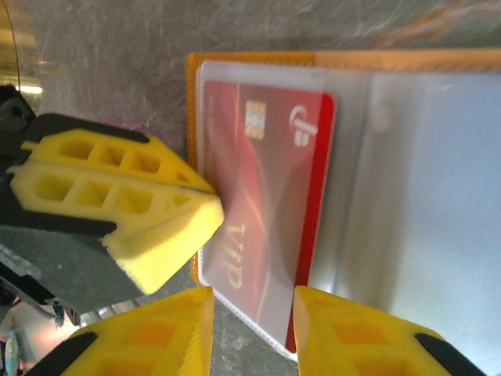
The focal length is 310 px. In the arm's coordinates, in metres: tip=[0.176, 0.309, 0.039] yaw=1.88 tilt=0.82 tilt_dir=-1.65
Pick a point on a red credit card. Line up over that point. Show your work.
Red credit card: at (264, 152)
Spot straight below the gripper: (281, 286)
Error right in the picture: about -0.005 m
Error up in the picture: about 0.044 m
Picture right, in the arm's axes = (cos(yaw), sin(yaw)) = (cos(1.88), sin(1.88)) = (-0.304, 0.953)
Picture up, in the arm's axes = (-sin(yaw), cos(yaw)) = (-0.953, -0.304)
Move = error right * picture right + error up * picture up = -0.005 * (-0.304, 0.953) + 0.044 * (-0.953, -0.304) = (-0.040, -0.018) m
New position = tip + move = (0.176, 0.309) + (-0.040, -0.018) = (0.136, 0.291) m
Distance to move = sqrt((-0.040)^2 + (-0.018)^2) = 0.044 m
Lined up to begin with (within 0.02 m)? 0.044 >= 0.02, so no
